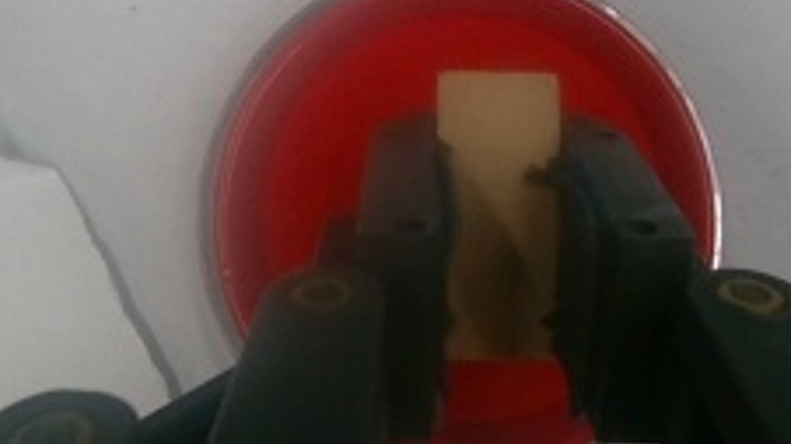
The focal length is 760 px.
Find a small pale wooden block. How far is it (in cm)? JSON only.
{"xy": [495, 106], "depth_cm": 9.4}
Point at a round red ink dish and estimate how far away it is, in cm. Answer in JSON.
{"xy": [428, 19], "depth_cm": 11.9}
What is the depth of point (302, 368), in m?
0.063
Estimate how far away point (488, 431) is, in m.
0.112
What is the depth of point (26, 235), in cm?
12.2
